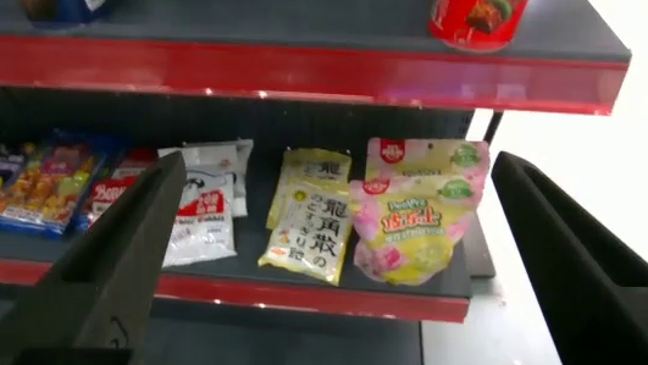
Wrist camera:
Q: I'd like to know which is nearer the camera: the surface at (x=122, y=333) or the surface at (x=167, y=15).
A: surface at (x=122, y=333)
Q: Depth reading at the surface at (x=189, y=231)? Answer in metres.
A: 0.666
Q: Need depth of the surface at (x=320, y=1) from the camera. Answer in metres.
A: 0.360
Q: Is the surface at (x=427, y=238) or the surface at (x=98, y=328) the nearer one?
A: surface at (x=98, y=328)
